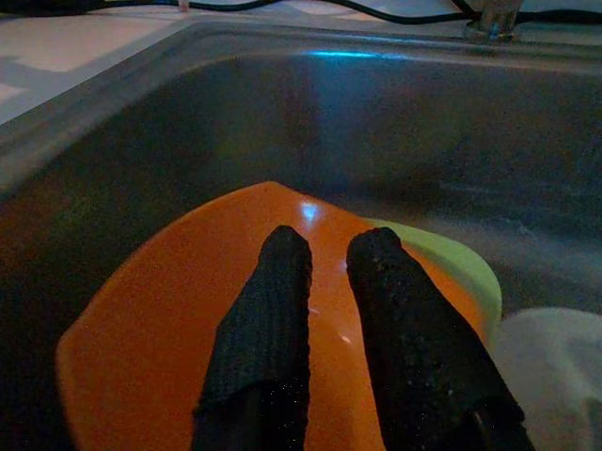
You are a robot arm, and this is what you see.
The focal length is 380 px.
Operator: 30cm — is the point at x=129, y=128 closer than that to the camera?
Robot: yes
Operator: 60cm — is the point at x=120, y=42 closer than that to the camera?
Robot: yes
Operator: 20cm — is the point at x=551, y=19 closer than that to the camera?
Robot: no
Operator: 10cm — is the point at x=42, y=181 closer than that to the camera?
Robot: no
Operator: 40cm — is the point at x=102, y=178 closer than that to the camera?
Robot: yes
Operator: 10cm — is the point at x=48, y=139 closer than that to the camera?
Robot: no
